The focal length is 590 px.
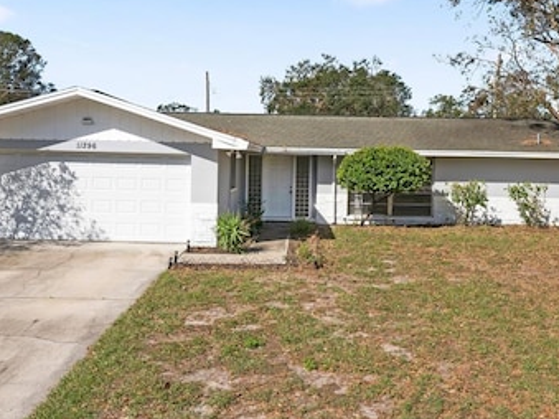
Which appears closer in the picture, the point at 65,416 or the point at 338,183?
the point at 65,416

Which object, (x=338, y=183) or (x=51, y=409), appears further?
(x=338, y=183)

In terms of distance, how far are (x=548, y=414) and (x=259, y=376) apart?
2.46 meters

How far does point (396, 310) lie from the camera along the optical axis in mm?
7897

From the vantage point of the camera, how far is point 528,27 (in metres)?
18.0

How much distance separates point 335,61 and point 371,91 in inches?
169

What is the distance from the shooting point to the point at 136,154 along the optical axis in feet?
41.2

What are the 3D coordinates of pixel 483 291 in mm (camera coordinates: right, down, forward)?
(3178, 1256, 9091)

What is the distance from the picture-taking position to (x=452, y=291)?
9.06 meters

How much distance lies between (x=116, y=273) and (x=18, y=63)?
53.8m

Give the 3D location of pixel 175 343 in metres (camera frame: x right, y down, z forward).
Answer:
(-1.10, 1.42, 6.42)

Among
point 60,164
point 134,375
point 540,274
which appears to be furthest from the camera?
point 60,164

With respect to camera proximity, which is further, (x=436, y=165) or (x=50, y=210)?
(x=436, y=165)

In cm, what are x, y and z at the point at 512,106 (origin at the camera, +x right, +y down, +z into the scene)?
(1136, -504, 2793)

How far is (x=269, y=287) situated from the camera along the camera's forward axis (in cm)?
910

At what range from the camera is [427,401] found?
4.97 metres

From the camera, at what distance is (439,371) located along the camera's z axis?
5659mm

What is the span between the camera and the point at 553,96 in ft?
65.2

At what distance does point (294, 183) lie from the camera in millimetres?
17562

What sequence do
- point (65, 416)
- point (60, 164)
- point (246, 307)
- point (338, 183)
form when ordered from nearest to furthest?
point (65, 416)
point (246, 307)
point (60, 164)
point (338, 183)

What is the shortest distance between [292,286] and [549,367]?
424cm

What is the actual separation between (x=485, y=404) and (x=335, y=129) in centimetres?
1458

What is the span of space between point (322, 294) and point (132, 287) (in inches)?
112
